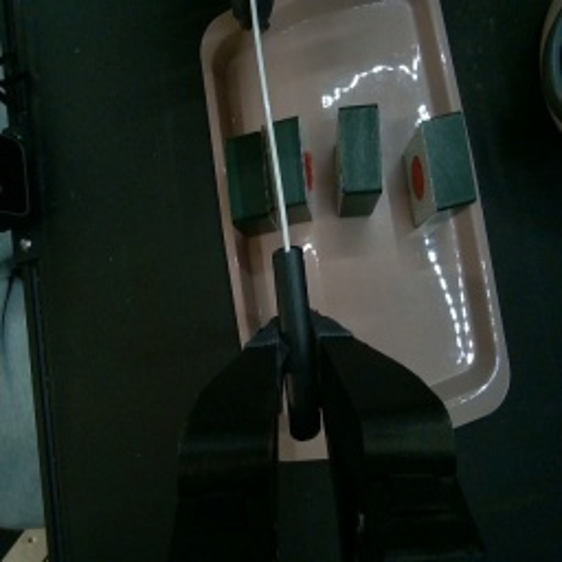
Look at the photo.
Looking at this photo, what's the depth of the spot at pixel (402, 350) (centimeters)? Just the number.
22.4
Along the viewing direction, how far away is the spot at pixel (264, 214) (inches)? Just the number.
8.2
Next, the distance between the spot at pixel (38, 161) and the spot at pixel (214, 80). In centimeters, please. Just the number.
15.7
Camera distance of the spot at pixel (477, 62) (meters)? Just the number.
0.234
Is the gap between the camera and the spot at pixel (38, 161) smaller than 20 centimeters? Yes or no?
No
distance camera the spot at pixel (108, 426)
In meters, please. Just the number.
0.251
